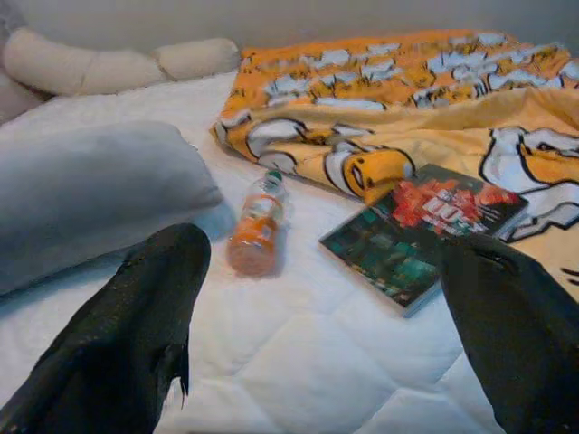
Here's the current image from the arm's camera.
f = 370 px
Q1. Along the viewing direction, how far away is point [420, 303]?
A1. The depth is 36.2 centimetres.

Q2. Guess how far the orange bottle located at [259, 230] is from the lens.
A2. The camera is 41.4 centimetres from the orange bottle located at [259, 230].

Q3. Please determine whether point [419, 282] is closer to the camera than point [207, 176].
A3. Yep

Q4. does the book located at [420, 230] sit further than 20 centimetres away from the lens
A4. Yep

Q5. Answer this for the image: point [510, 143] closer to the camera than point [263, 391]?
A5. Nope

